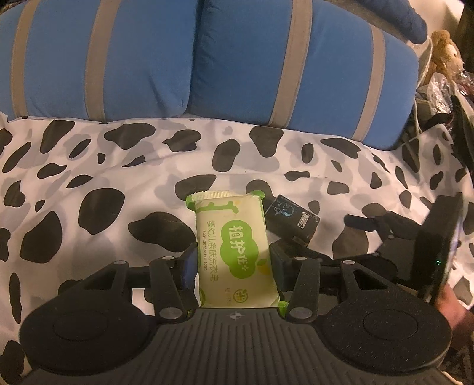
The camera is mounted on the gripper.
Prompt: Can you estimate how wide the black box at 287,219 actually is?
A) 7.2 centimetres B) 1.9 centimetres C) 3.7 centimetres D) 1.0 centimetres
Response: A

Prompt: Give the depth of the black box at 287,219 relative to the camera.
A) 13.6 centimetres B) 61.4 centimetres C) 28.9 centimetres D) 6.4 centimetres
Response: C

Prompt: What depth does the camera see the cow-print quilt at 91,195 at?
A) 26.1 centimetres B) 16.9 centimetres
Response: A

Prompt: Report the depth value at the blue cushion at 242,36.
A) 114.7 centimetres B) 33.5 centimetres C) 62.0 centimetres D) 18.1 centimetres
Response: B

